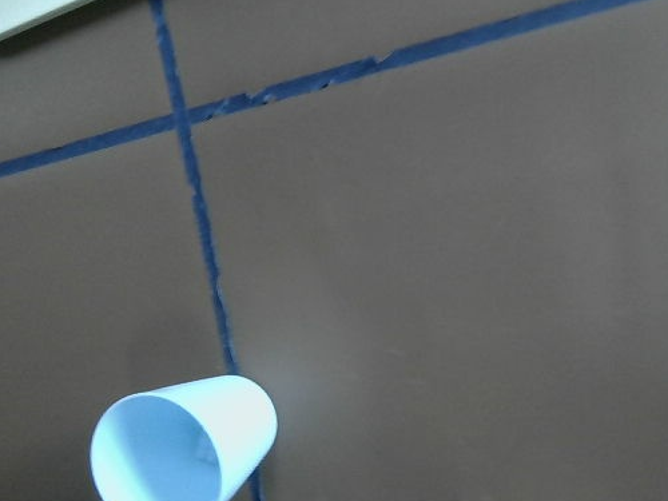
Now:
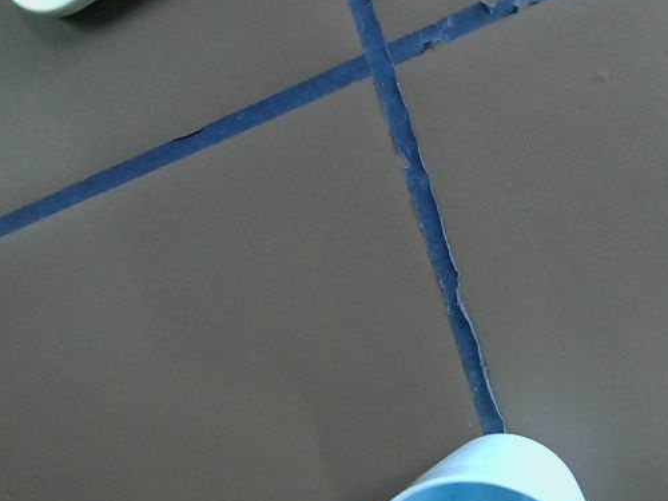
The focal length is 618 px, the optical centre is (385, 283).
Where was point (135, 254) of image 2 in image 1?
[15, 226]
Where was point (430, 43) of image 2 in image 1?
[213, 114]
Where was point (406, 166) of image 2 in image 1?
[193, 193]
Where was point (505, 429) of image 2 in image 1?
[238, 372]
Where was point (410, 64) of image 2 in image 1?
[200, 126]
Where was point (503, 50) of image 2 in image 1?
[256, 127]
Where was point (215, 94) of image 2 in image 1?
[75, 122]
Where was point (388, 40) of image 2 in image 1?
[187, 107]
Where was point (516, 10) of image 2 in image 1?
[266, 102]
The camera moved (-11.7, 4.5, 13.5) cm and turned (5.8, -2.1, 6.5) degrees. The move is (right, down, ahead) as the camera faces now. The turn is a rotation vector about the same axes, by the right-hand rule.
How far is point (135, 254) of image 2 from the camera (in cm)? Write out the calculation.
Same point in image 1: (15, 226)
Lens distortion: small
Without the rotation = (15, 226) rotated by (-5.8, 2.1, -6.5) degrees = (45, 329)
Disparity in x = 45 - 135 = -90 px
Pixels from centre = 45 - 385 = -340 px
Depth = (focal length × move right - pixels from centre × move ahead) / disparity = (618 × (-11.7) - (-340) × 13.5) / (-90) = (-7230.6 - (-4590)) / (-90) = -2640.6 / (-90) = 29.3 cm
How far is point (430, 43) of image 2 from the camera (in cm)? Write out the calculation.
Same point in image 1: (213, 114)
Lens distortion: small
Without the rotation = (213, 114) rotated by (-5.8, 2.1, -6.5) degrees = (226, 199)
Disparity in x = 226 - 430 = -204 px
Pixels from centre = 226 - 385 = -159 px
Depth = (focal length × move right - pixels from centre × move ahead) / disparity = (618 × (-11.7) - (-159) × 13.5) / (-204) = (-7230.6 - (-2146.5)) / (-204) = -5084.1 / (-204) = 24.9 cm
